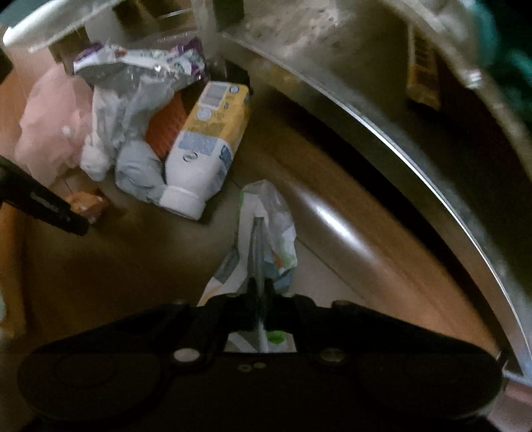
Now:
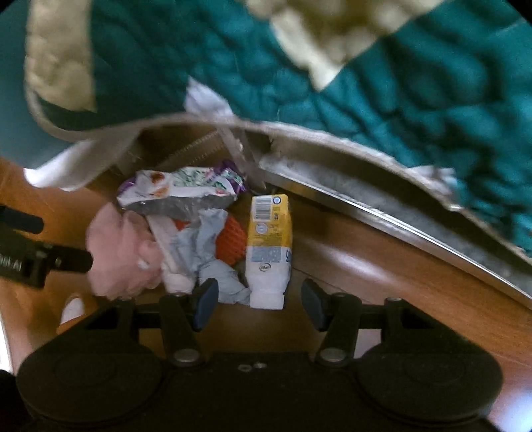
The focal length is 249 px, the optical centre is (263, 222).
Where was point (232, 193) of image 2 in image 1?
[187, 73]
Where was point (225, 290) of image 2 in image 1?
[137, 178]
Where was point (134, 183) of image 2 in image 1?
[96, 52]
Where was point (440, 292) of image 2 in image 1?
[403, 275]
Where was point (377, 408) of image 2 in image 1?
on the gripper
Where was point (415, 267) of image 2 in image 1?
[382, 231]
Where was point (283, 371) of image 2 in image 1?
on the gripper
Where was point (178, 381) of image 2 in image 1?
on the gripper
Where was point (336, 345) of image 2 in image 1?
on the gripper
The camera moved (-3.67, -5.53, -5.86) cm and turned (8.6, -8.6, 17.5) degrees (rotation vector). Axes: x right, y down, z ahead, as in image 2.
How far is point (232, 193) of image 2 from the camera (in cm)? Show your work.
Match in image 1: (187, 73)
Lens distortion: too large to triangulate
Estimated depth ≈ 28.3 cm
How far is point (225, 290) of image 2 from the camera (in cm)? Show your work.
Match in image 1: (137, 178)
Lens distortion: too large to triangulate
Estimated depth ≈ 27.3 cm
